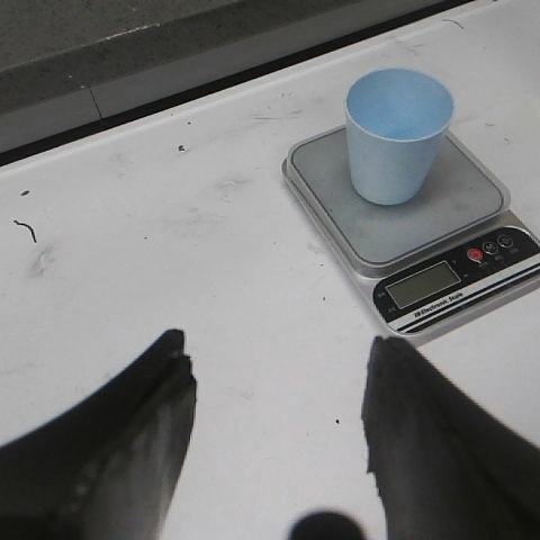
Prompt: What's the real length of the cup at pixel <398, 109>, longest dimension? Report lengths in centimetres. Reply in plain English.
Response: In the real world, the longest dimension of the cup at pixel <398, 109> is about 9.9 centimetres.

Prompt: How wide should I open the fingers to get around the cup at pixel <398, 109>? Report lengths in centimetres. Reply in plain English.
Response: To grasp the cup at pixel <398, 109>, the gripper must open about 6.5 centimetres.

